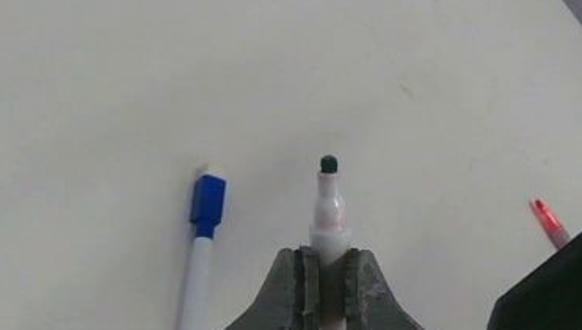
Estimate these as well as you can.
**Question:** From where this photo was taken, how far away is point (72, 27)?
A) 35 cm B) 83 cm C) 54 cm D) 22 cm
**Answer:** A)

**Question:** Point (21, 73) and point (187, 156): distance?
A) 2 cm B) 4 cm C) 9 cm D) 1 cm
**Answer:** C)

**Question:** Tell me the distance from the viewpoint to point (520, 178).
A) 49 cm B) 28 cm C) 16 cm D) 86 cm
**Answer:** A)

